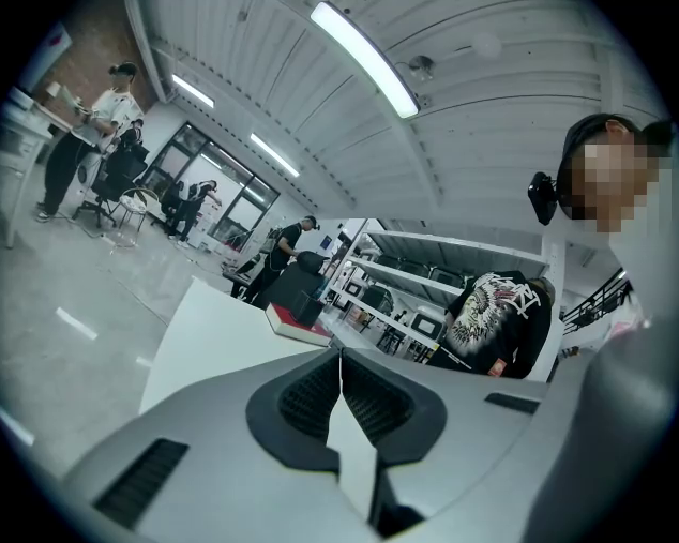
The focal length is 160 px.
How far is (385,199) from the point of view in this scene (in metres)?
3.04

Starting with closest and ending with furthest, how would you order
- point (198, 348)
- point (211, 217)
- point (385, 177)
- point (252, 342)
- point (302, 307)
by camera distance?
point (198, 348) → point (252, 342) → point (302, 307) → point (385, 177) → point (211, 217)

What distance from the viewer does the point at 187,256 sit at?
2.67 metres

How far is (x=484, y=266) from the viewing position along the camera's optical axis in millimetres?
1266

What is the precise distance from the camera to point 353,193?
11.157 ft

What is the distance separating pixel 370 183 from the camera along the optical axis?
283.6cm

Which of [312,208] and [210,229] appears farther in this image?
[312,208]

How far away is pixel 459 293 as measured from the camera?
1091mm

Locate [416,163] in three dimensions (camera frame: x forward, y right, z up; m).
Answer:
(1.681, 0.951, 1.340)

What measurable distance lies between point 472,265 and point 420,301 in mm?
725

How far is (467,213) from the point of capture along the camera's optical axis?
191.4 centimetres

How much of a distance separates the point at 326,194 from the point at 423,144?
2877mm

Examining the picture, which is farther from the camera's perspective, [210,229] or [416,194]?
[210,229]

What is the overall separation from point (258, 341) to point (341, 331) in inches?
59.73

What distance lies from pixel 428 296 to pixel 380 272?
600 mm

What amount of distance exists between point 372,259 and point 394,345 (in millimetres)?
3357

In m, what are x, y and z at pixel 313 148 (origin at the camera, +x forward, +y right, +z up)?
(2.629, -0.497, 2.348)

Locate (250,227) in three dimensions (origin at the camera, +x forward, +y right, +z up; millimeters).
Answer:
(4516, -2739, 1345)

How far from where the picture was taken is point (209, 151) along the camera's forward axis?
321.0 centimetres

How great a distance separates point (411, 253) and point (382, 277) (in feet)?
1.64

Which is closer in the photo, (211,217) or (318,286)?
(318,286)

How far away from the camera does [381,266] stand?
5.627 ft

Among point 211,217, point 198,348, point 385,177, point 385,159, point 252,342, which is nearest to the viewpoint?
point 198,348
